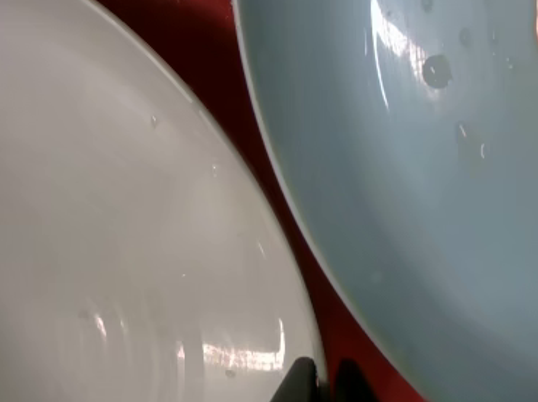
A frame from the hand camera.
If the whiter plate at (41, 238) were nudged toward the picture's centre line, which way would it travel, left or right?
right
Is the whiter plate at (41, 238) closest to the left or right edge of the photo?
left
